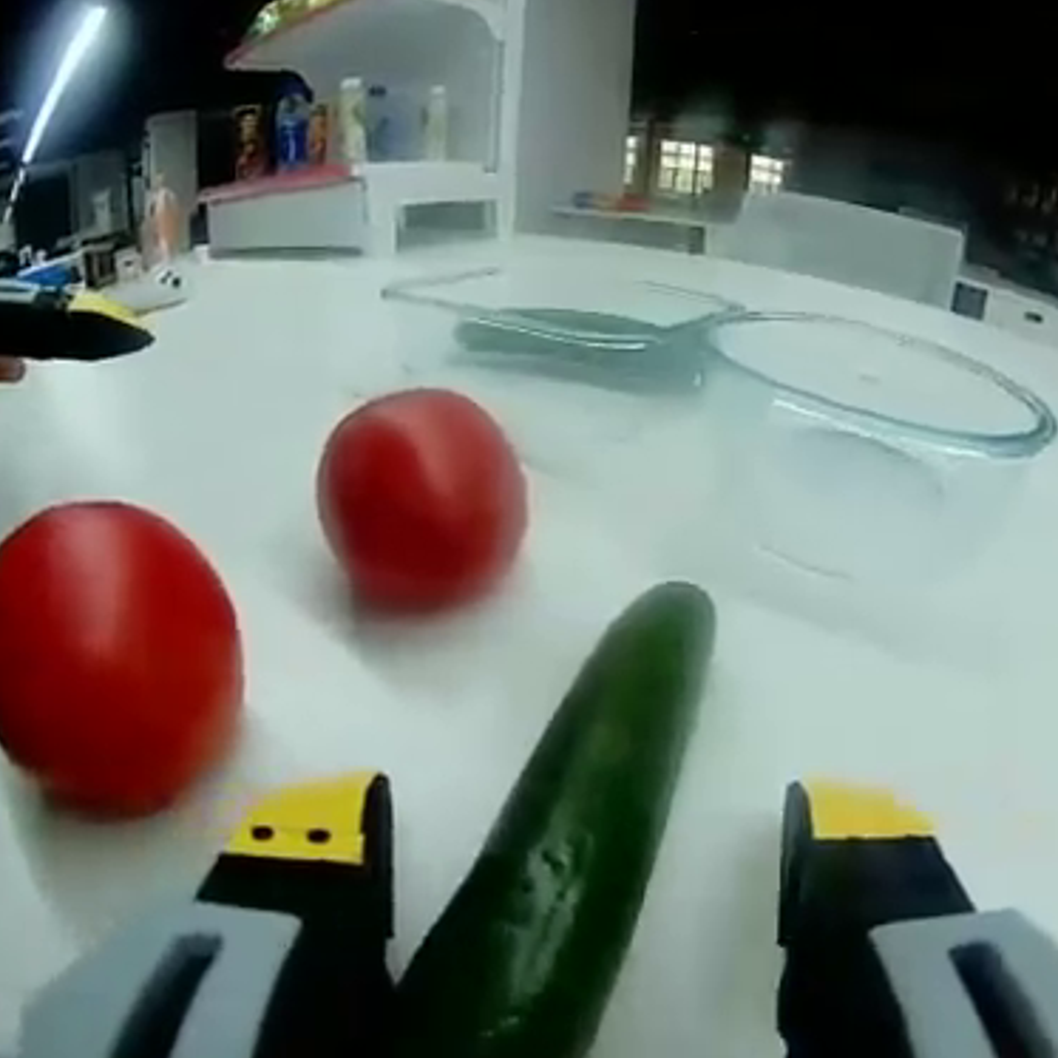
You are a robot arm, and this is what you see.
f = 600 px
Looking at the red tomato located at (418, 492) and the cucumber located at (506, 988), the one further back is the red tomato.
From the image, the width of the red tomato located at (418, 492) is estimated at 2.4 inches.
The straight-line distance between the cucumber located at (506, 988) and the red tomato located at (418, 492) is 4.8 inches.
